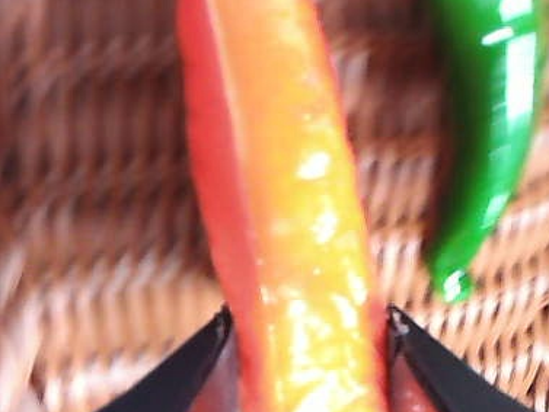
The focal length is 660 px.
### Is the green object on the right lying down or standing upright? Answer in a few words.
Lying down

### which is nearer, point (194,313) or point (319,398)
Point (319,398)

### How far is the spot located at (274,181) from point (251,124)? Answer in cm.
1.0 cm

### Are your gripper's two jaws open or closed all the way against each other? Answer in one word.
Open

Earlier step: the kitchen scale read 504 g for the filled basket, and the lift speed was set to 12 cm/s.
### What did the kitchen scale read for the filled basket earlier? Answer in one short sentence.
The kitchen scale read 504 g.

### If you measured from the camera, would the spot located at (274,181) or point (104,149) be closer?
The spot located at (274,181)

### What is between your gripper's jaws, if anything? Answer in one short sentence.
A shiny, long red, orange and yellow object that looks like a chili pepper is between my jaws.

